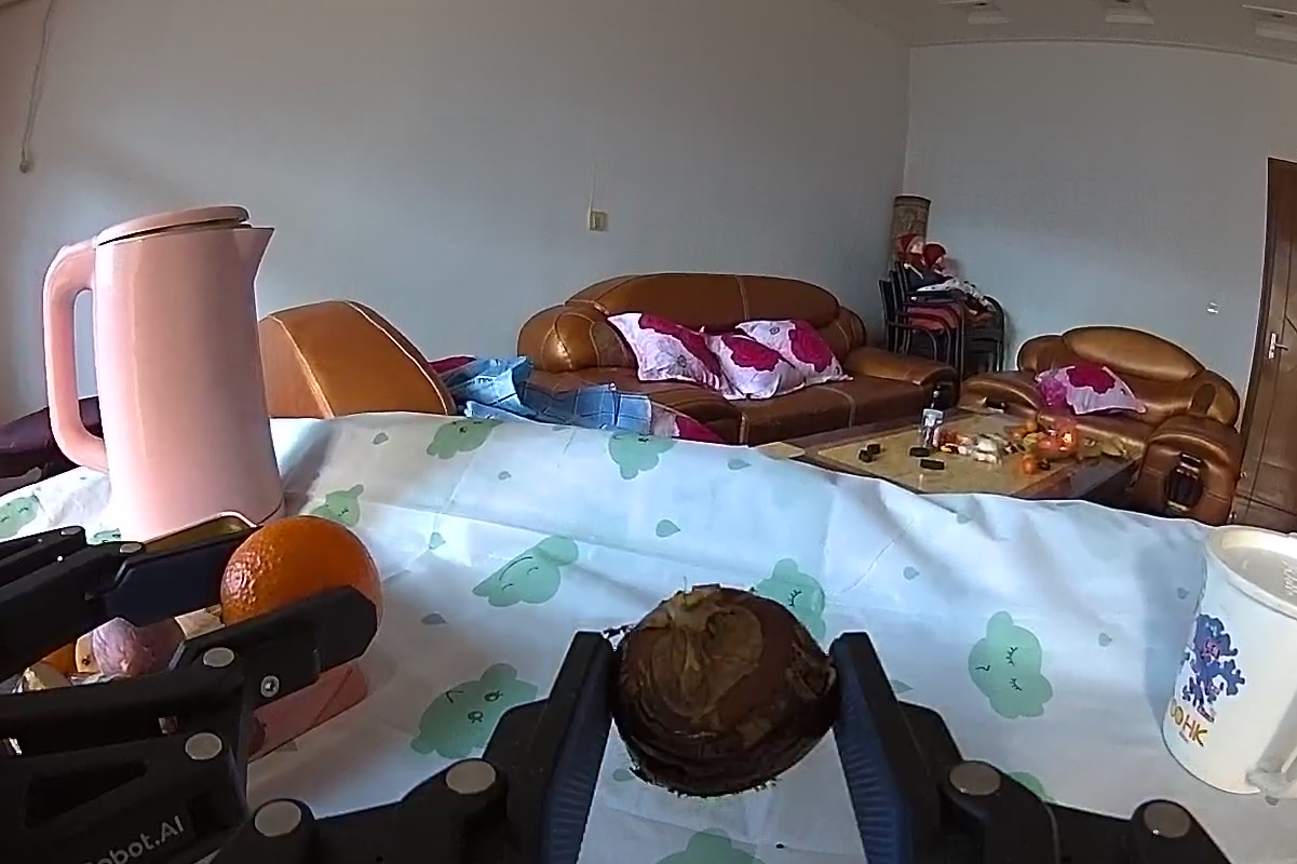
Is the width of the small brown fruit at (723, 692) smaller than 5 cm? yes
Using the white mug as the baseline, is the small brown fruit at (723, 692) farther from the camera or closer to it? closer
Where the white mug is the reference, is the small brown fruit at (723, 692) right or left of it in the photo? left
